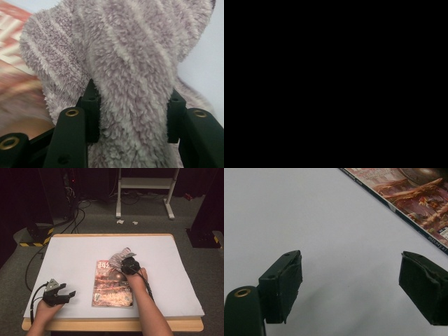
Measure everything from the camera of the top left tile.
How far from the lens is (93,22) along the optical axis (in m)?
0.09

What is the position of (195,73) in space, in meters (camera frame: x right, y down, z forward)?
(0.083, -0.011, 0.150)

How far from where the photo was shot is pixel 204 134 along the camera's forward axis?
0.185ft

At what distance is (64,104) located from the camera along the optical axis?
92mm

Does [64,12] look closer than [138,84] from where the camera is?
No

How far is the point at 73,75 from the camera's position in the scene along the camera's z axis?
96mm

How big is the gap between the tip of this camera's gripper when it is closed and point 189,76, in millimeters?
75

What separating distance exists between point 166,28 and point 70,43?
0.06 m

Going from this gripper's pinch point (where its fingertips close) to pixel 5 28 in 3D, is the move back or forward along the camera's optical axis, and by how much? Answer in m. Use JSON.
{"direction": "forward", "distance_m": 0.022}

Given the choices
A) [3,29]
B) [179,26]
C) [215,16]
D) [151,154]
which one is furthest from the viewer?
[215,16]

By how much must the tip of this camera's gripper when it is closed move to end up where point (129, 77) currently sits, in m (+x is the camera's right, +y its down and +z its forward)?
(-0.002, -0.009, -0.036)

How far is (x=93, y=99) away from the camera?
0.08 m

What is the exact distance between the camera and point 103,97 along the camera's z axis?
3.10 inches

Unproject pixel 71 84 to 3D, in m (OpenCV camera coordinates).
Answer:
(-0.025, 0.001, 0.095)

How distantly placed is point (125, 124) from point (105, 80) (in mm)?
25

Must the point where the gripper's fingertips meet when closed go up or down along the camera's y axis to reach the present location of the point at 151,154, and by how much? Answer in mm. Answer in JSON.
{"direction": "down", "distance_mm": 26}

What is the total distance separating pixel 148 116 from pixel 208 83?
109 mm

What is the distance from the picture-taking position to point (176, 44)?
0.295 feet

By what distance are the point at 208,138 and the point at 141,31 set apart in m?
0.06

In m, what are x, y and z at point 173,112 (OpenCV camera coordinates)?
(0.030, 0.014, 0.074)

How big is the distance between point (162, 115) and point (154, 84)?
0.01 m

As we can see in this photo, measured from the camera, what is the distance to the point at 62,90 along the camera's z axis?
0.309ft

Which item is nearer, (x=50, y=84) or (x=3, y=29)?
(x=50, y=84)

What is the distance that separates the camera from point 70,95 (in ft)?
0.31

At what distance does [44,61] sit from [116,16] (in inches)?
2.04

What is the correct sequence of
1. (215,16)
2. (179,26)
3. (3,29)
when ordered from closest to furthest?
(179,26) < (3,29) < (215,16)

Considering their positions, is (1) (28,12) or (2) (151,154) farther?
(1) (28,12)
